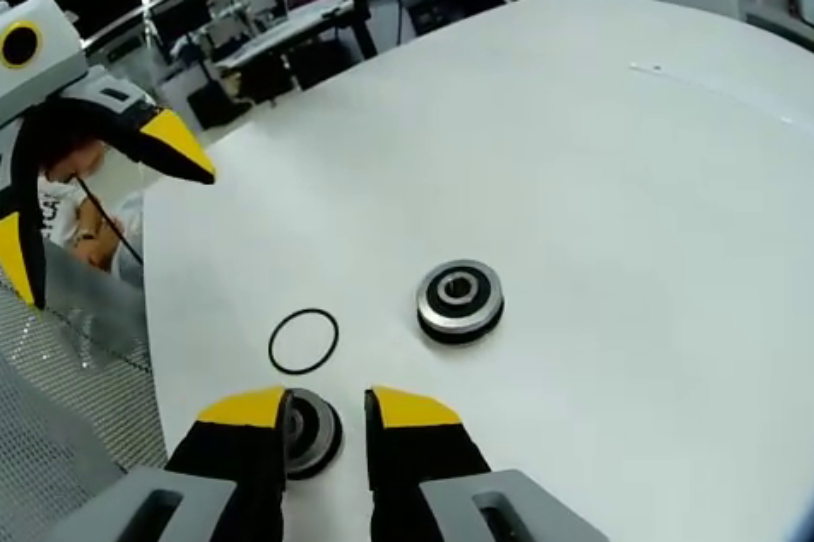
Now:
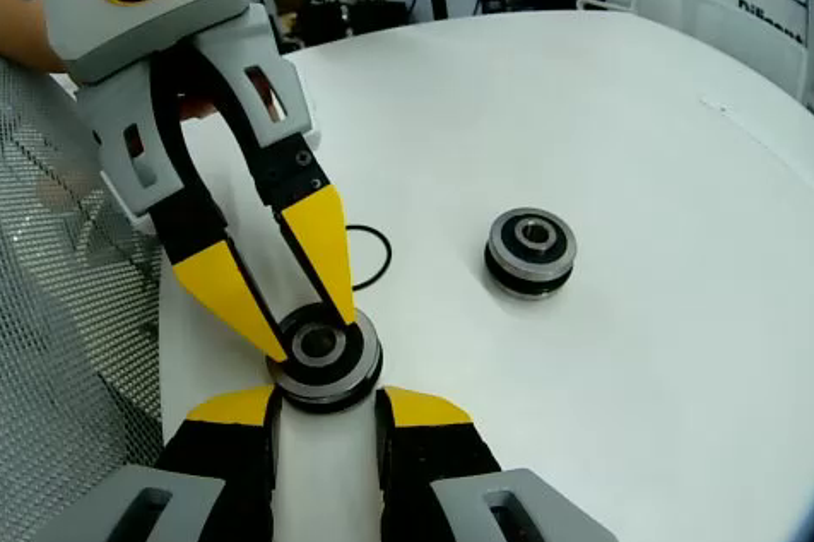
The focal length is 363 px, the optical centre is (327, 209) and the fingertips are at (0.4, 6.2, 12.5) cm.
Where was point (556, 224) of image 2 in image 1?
[478, 271]
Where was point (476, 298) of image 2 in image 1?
[416, 355]
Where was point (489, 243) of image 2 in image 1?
[419, 307]
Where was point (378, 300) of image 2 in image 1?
[330, 374]
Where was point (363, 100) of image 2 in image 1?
[300, 172]
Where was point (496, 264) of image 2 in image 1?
[427, 325]
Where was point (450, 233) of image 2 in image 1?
[386, 297]
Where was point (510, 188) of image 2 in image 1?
[440, 238]
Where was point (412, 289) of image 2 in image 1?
[358, 359]
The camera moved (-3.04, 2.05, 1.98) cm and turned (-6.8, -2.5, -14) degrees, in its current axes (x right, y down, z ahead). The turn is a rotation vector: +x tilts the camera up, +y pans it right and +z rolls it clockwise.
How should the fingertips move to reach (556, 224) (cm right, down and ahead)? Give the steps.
In image 1: (478, 271)
Lens distortion: too large to triangulate
Depth by eye ≈ 13.8 cm
Right of the camera ≈ 10.2 cm
Down from the camera ≈ 0.7 cm
Offset = (right, down, depth) - fingertips = (10.2, 0.7, 13.8) - (0.4, 6.2, 12.5) = (9.8, -5.5, 1.3) cm
Would the fingertips close on that exact spot? no
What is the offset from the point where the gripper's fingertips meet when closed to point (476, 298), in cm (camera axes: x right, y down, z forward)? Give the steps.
In image 1: (416, 355)
Lens distortion: too large to triangulate
Depth by eye ≈ 14.1 cm
Right of the camera ≈ 6.3 cm
Down from the camera ≈ 3.8 cm
Offset = (right, down, depth) - fingertips = (6.3, 3.8, 14.1) - (0.4, 6.2, 12.5) = (5.9, -2.4, 1.6) cm
Would the fingertips close on that exact spot? no
